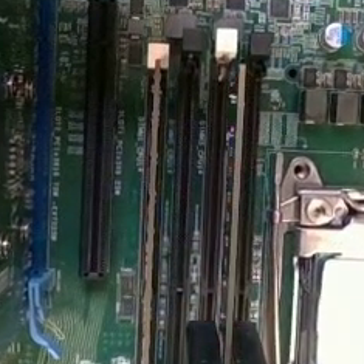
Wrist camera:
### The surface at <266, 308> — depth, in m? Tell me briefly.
The surface at <266, 308> is at a depth of 0.207 metres.

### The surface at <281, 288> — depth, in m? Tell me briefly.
The surface at <281, 288> is at a depth of 0.206 metres.

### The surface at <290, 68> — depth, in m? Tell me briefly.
The surface at <290, 68> is at a depth of 0.202 metres.

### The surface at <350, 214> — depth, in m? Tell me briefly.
The surface at <350, 214> is at a depth of 0.203 metres.

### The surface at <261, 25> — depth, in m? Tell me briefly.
The surface at <261, 25> is at a depth of 0.201 metres.

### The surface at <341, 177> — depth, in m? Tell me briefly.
The surface at <341, 177> is at a depth of 0.206 metres.

